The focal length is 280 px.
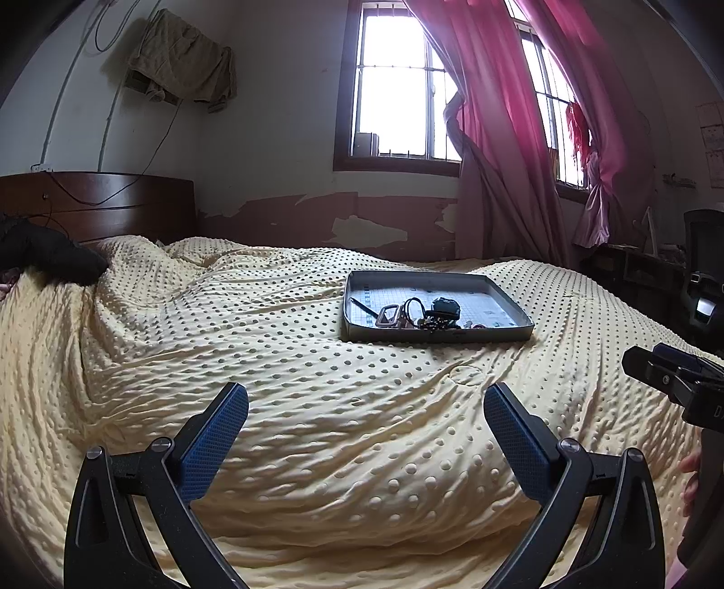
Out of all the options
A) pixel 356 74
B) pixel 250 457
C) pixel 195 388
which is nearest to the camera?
pixel 250 457

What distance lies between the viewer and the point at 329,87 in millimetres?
1165

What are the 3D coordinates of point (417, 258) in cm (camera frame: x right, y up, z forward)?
(27.2, 23.8, 137.3)

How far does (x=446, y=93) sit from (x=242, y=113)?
3.901ft

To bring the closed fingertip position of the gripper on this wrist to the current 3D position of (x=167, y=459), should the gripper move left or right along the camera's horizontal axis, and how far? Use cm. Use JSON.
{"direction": "left", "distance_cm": 5.6}

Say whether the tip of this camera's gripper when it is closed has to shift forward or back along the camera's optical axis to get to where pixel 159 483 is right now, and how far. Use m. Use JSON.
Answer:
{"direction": "back", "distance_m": 0.085}

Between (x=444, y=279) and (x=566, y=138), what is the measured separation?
1.493m

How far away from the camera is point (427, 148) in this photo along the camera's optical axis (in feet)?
4.318

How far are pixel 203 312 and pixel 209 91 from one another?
155.1 cm

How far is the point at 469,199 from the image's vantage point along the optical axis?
3.979 ft

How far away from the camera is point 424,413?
0.275 meters

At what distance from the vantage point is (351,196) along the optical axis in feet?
4.361

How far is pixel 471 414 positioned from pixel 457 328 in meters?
0.194

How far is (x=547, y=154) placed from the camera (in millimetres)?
988

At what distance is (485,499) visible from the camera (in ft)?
0.582

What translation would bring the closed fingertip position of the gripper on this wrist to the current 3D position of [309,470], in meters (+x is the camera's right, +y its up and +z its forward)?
(-0.045, -0.104, 0.069)

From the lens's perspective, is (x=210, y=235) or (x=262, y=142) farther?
(x=210, y=235)

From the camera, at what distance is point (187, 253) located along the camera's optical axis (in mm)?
803

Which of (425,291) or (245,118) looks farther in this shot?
(245,118)

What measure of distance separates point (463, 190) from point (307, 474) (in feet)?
4.417

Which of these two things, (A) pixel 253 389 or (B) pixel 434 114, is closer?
(A) pixel 253 389

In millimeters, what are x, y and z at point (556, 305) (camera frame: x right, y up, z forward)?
(455, -1, 543)

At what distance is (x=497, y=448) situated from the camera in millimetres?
213

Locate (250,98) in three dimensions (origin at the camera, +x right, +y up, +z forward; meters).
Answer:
(-0.671, 1.220, 1.204)

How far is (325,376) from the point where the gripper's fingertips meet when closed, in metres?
0.192

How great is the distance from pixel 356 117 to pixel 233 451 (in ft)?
5.145

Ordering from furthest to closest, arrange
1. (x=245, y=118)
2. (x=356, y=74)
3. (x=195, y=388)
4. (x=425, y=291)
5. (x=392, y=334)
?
(x=245, y=118)
(x=356, y=74)
(x=425, y=291)
(x=392, y=334)
(x=195, y=388)
